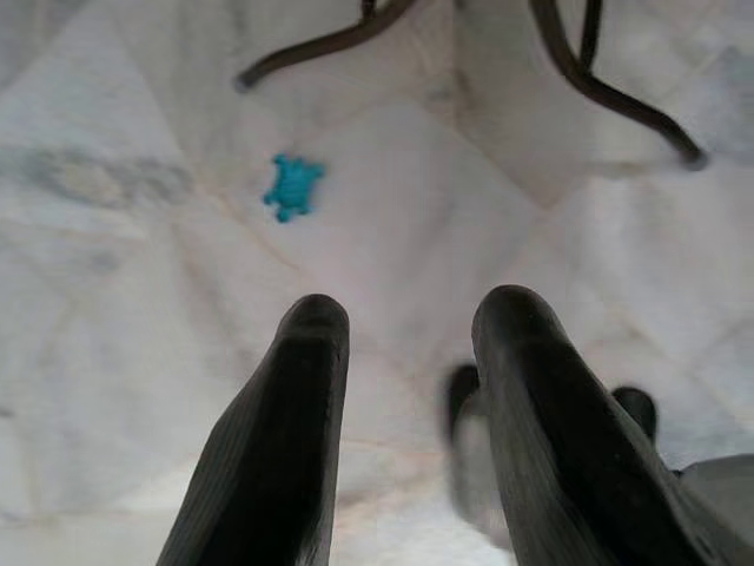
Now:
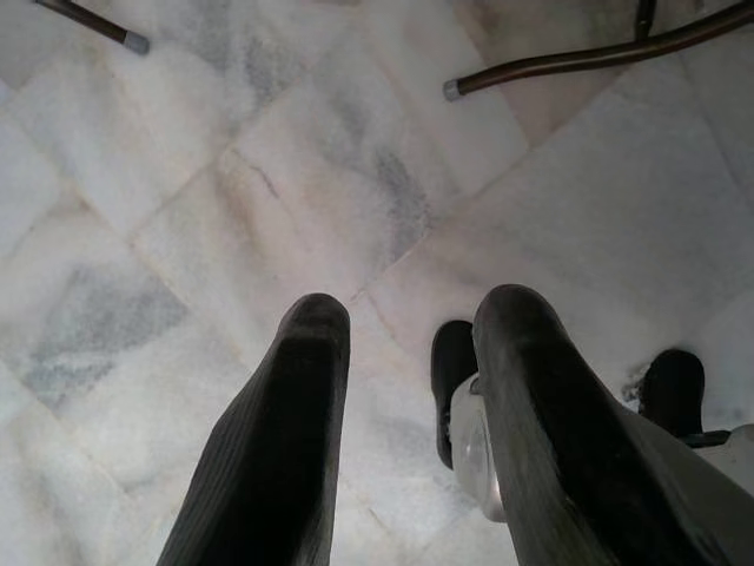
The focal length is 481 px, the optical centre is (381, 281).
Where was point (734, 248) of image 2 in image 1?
out of view
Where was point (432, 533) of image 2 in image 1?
out of view
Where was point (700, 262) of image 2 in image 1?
out of view
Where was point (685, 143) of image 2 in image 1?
out of view
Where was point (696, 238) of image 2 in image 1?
out of view
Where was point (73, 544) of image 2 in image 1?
out of view
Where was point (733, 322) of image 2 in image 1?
out of view
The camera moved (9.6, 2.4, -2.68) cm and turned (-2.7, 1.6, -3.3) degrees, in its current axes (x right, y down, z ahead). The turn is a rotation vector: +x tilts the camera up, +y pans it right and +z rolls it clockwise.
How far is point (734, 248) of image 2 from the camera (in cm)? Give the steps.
Same point in image 1: out of view, so can't triangulate
Depth by eye ≈ 62.0 cm
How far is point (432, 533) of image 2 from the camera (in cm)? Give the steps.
Same point in image 1: out of view, so can't triangulate
Depth by eye ≈ 64.2 cm
